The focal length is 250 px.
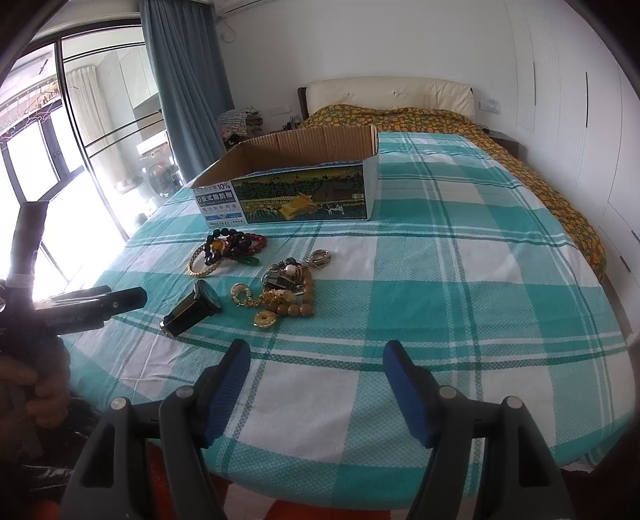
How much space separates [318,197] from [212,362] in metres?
0.234

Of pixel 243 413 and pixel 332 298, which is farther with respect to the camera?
pixel 332 298

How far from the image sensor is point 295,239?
1.048 ft

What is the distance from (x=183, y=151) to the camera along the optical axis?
5.013ft

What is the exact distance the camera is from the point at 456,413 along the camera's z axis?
0.062 meters

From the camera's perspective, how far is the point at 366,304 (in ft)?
0.735

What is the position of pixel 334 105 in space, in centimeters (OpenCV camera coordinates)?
(17.6, -161.5, 189.7)

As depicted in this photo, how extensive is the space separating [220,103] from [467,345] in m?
2.953

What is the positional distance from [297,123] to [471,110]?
6.010ft

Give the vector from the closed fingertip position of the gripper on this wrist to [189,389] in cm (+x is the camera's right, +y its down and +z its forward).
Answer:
(-4.7, 0.4, -5.4)

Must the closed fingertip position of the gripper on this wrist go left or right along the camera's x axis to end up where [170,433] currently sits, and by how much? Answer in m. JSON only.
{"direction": "left", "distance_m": 0.045}

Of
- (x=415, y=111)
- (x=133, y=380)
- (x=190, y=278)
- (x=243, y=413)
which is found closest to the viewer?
(x=243, y=413)

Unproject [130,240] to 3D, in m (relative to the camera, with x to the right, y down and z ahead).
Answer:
(-0.438, -0.086, 0.456)

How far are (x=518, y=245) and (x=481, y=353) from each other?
0.587 feet

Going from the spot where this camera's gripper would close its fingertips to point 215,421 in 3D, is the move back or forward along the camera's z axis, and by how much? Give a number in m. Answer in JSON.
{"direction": "back", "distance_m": 0.060}

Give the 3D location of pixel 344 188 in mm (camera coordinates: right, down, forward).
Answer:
(36, -111, 294)

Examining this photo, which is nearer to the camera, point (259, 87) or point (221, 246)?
point (221, 246)

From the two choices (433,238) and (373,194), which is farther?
(373,194)

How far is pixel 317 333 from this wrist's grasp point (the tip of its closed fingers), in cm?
8.2

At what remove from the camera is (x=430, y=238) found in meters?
0.275

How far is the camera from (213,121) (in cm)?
164.2

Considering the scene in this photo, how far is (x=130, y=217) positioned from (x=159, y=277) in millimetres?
2974

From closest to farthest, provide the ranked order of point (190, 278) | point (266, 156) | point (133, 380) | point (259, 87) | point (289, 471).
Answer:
point (289, 471), point (133, 380), point (190, 278), point (266, 156), point (259, 87)

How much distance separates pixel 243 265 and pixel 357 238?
146 mm

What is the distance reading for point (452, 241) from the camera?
0.868 ft

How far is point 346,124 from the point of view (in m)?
1.778

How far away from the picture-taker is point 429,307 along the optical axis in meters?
0.207
